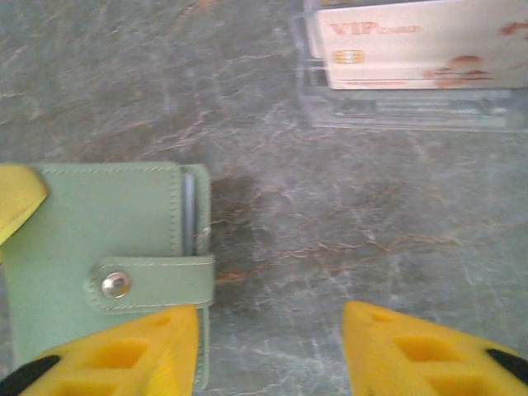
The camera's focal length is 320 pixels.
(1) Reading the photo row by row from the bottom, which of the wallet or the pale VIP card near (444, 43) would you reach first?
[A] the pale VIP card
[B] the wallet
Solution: B
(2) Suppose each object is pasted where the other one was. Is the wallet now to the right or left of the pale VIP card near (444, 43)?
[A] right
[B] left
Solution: A
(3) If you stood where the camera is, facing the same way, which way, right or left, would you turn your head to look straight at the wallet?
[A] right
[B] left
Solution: B
